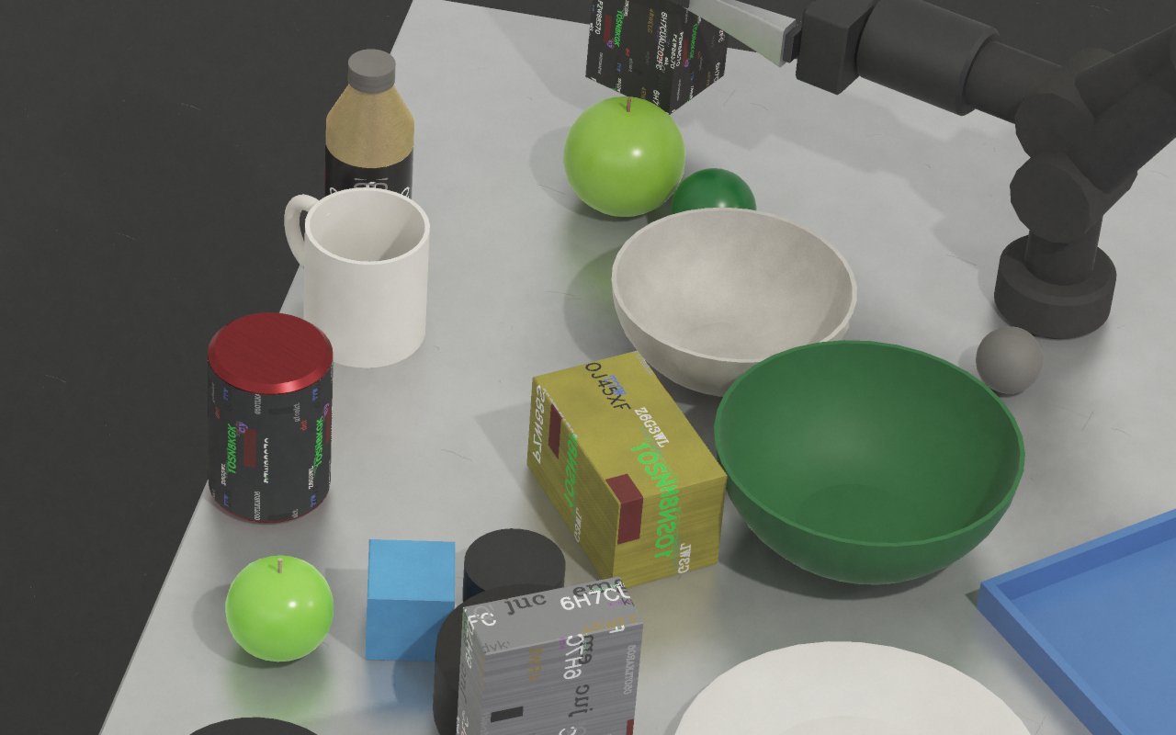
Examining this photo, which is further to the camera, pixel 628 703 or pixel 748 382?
pixel 748 382

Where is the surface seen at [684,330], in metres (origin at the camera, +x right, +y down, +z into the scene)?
(0.062, -0.024, 2.436)

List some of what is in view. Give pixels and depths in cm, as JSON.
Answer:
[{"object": "bowl", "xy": [867, 458], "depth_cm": 234.1}, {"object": "cube", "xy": [408, 597], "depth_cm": 216.5}]

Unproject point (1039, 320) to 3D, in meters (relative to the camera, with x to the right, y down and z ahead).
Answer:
(0.292, -0.031, 2.447)

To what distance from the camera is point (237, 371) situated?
2216mm

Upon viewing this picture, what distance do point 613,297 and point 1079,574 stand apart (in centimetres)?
34.4

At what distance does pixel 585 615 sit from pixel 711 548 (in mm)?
286

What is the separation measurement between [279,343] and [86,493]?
114.8cm

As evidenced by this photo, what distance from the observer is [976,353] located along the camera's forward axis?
244.3 cm

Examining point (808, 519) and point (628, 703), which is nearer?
point (628, 703)

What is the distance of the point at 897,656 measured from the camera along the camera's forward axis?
2.20 m

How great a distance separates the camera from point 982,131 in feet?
8.62

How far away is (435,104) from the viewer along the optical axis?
2615 millimetres

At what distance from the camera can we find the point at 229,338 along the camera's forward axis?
2.24 meters

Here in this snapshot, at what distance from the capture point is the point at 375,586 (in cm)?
217.0

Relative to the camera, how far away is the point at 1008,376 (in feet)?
7.83

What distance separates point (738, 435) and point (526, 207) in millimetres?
305

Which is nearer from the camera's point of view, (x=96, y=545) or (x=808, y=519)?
(x=808, y=519)
